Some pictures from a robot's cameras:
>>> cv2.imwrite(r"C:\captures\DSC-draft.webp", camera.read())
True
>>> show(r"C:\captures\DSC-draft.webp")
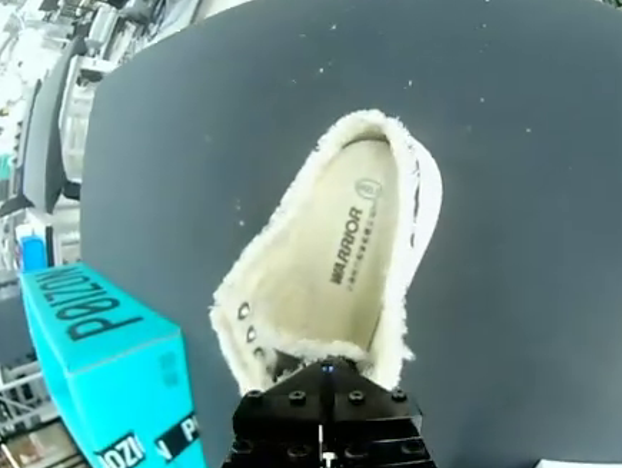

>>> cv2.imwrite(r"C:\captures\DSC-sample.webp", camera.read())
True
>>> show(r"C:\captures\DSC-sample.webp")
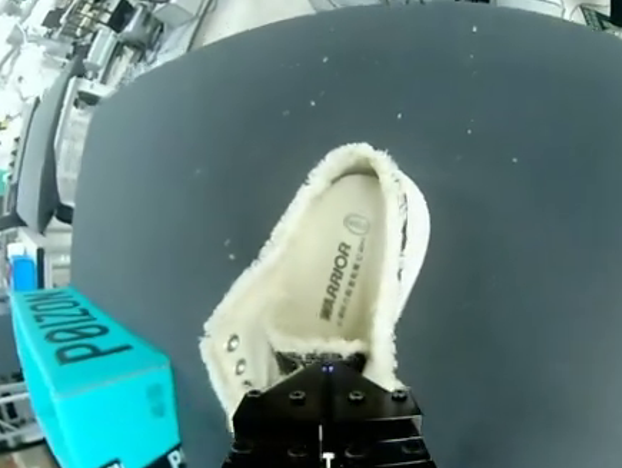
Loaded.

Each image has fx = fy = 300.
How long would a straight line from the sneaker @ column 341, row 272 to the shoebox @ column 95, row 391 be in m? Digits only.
0.266
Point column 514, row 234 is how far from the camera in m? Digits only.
0.160
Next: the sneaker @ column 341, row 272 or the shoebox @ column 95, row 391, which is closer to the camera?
sneaker
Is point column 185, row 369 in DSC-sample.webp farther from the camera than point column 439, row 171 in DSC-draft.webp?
yep
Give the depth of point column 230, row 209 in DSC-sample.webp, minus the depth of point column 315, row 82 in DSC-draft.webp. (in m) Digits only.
0.046
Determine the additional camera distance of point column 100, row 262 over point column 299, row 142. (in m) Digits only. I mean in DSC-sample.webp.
0.170
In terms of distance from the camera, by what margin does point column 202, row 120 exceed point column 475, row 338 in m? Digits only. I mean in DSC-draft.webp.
0.113
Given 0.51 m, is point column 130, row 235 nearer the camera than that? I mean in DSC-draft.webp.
yep
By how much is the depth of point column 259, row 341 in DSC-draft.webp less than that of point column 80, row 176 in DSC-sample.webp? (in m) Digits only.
0.326
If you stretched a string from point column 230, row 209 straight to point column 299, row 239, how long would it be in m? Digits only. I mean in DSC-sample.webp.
0.115
